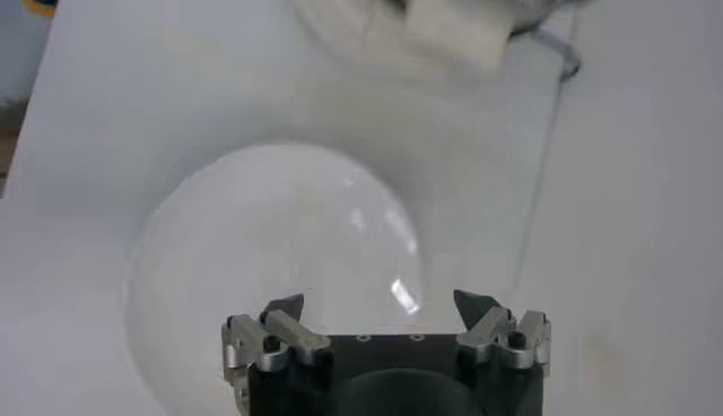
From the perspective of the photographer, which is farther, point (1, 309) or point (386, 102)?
point (386, 102)

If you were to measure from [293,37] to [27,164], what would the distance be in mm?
274

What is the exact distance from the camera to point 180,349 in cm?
36.7

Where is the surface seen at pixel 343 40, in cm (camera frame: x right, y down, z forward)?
(-2.1, -17.9, 38.1)

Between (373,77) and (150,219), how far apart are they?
0.930 feet

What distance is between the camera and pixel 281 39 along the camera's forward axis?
0.397 m

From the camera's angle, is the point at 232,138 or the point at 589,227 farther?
the point at 589,227

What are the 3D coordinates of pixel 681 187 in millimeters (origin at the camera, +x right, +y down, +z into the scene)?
(340, -30, 394)

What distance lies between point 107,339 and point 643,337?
0.541m

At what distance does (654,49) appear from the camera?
1.502 ft

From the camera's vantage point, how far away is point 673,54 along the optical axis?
436 mm

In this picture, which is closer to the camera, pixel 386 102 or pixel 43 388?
pixel 43 388

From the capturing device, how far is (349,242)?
1.411 ft

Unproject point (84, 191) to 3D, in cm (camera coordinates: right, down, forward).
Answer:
(-25.6, -2.1, 33.6)

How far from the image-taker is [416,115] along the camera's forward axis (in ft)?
1.524

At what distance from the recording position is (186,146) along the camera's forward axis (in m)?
0.367

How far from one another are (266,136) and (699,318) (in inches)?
18.39

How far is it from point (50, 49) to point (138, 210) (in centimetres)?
15.5

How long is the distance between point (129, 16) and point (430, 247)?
0.405 meters

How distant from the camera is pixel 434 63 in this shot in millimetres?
469

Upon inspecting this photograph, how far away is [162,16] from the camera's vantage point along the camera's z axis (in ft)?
1.160
